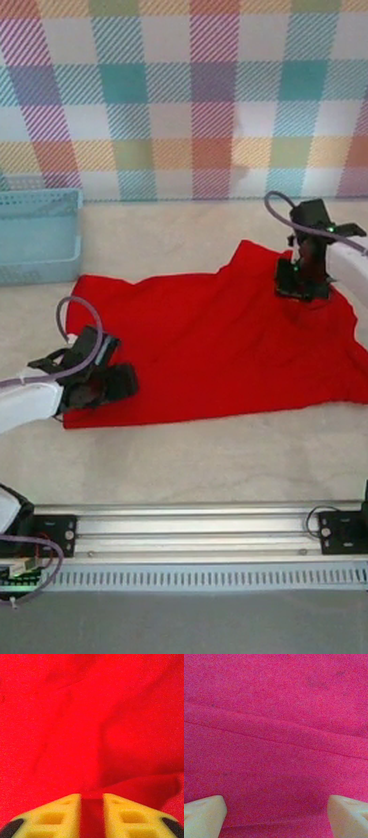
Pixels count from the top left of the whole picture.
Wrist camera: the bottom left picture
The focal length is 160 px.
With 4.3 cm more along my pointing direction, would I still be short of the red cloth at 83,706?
Yes
